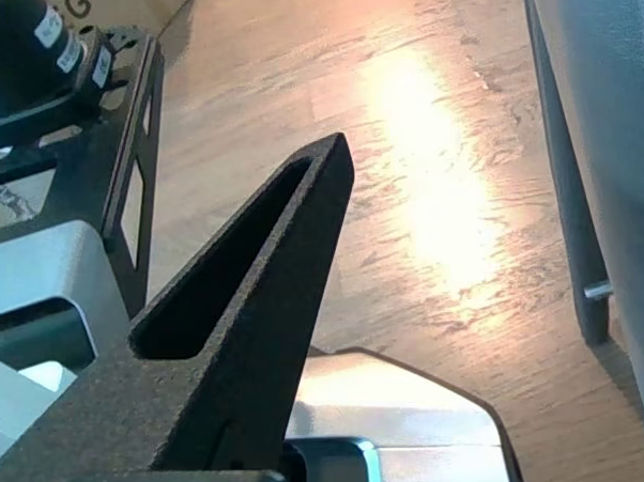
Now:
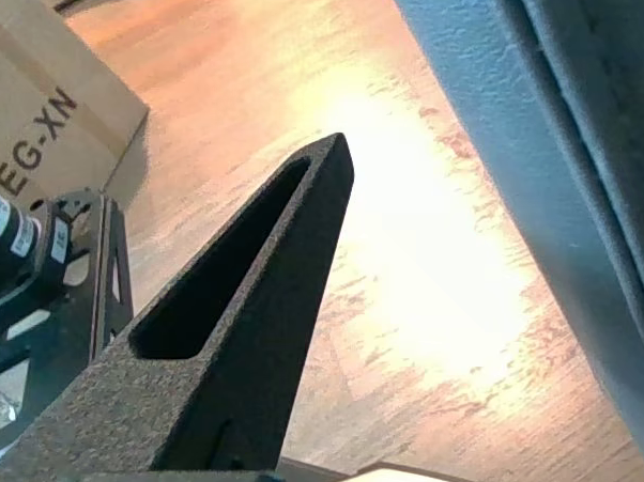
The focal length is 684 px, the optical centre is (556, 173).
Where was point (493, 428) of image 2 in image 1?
[470, 349]
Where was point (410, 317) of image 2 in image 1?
[412, 231]
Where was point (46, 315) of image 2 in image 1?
[78, 131]
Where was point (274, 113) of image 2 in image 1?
[320, 13]
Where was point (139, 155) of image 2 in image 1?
[183, 27]
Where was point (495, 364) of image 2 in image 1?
[484, 291]
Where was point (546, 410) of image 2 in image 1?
[524, 343]
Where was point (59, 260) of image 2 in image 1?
[98, 84]
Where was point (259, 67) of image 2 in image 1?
out of view
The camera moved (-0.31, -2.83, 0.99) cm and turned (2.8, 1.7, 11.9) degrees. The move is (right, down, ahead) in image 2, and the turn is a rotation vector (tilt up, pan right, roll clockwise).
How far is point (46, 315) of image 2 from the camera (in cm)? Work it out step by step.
Match in image 1: (78, 131)
Lens distortion: too large to triangulate
Depth by eye ≈ 42.5 cm
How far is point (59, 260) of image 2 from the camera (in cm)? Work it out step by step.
Match in image 1: (98, 84)
Lens distortion: too large to triangulate
Depth by eye ≈ 44.0 cm
